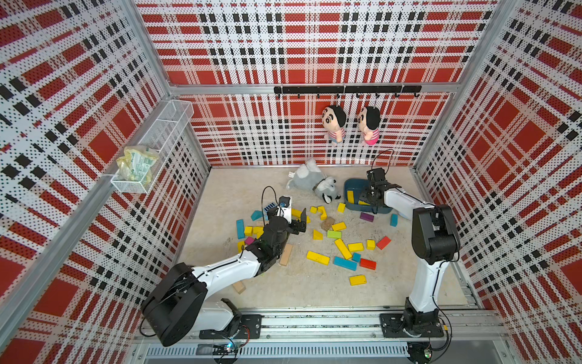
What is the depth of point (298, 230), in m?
0.757
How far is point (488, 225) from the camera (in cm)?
80.9
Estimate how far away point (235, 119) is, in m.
1.049
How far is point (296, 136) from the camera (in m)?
1.139
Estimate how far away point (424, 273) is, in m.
0.586
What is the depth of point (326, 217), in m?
1.011
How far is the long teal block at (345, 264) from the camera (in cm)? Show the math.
Actual size ~ 9.7 cm
Edges: (333, 260), (357, 267)
Apparent size = sqrt((357 - 333)**2 + (267 - 260)**2) = 25 px
Focal length ~ 220 px
Depth = focal length * actual size / apparent size = 220 * 9.7 / 25 = 85.4 cm
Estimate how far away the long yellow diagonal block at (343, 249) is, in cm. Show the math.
Actual size ~ 9.1 cm
Edges: (337, 240), (349, 258)
Apparent size = sqrt((349 - 337)**2 + (258 - 240)**2) = 22 px
Depth = focal length * actual size / apparent size = 220 * 9.1 / 22 = 91.0 cm
